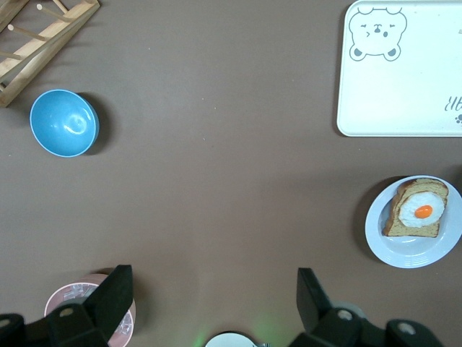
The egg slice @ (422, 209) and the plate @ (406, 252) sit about 118 mm from each other.
